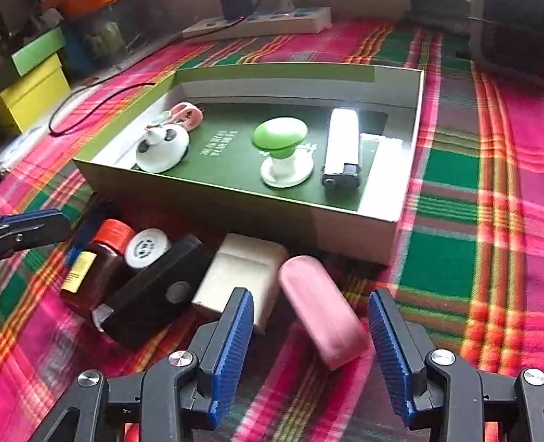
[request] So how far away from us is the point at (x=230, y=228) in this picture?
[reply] approximately 18.2 centimetres
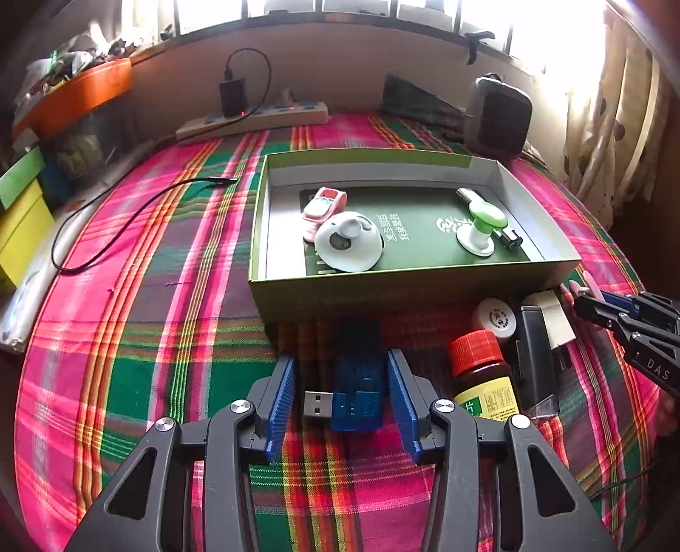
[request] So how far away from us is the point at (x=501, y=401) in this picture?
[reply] approximately 8.7 centimetres
